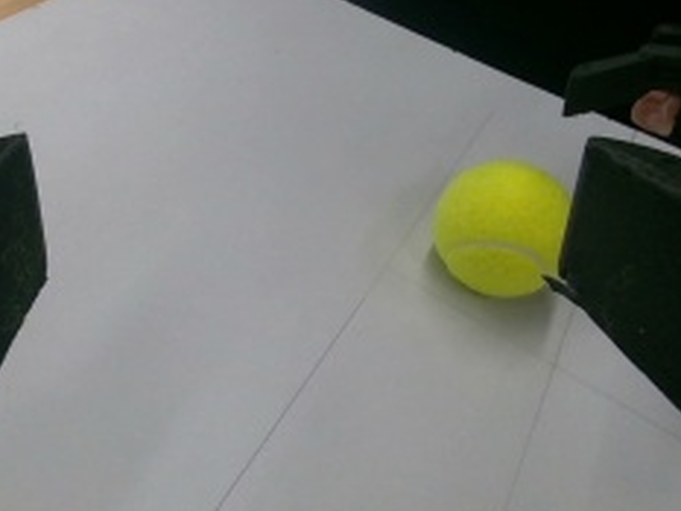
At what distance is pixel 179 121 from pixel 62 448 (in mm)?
208

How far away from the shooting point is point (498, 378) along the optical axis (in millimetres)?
307

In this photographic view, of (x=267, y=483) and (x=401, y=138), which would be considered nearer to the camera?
(x=267, y=483)

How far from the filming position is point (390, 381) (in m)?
0.290

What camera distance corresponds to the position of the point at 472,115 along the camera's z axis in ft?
1.490

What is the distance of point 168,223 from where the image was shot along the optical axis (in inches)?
12.40

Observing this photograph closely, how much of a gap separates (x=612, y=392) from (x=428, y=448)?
0.103 meters

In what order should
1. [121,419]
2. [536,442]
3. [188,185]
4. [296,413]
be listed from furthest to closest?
[188,185] > [536,442] > [296,413] > [121,419]

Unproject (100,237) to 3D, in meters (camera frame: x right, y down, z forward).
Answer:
(-0.117, -0.008, 0.298)

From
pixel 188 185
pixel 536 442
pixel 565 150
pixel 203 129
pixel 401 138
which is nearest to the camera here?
pixel 536 442

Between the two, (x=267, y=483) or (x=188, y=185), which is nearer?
(x=267, y=483)

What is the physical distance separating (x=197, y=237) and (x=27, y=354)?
10.0 centimetres

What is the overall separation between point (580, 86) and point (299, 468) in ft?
0.706

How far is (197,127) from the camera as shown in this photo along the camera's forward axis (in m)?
0.371

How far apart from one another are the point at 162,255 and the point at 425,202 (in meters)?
0.158

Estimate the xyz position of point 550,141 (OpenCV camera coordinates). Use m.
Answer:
(0.144, -0.079, 0.455)

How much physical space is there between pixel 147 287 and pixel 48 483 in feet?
0.314

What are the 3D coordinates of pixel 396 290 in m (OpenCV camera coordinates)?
(0.027, 0.017, 0.327)

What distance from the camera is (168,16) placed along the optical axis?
44.5cm

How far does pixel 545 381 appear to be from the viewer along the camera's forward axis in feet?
1.029

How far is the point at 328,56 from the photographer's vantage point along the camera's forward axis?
1.509ft

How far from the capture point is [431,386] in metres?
0.293

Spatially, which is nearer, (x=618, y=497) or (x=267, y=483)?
(x=267, y=483)
